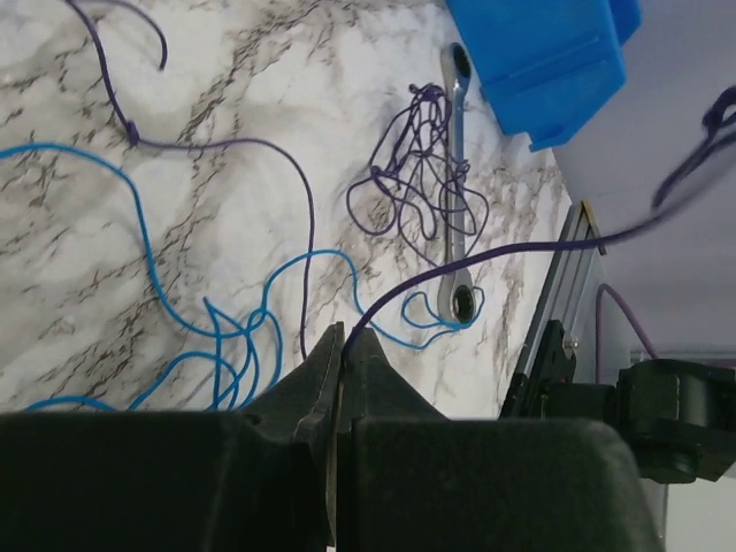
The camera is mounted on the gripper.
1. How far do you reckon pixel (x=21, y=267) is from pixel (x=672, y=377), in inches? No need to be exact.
About 16 in
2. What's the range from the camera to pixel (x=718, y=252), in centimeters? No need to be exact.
About 56 cm
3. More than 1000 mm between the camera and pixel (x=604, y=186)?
No
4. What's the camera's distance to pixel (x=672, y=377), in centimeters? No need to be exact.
About 34 cm
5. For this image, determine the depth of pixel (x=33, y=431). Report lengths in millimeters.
About 32 mm
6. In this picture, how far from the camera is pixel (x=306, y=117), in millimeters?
About 246 mm
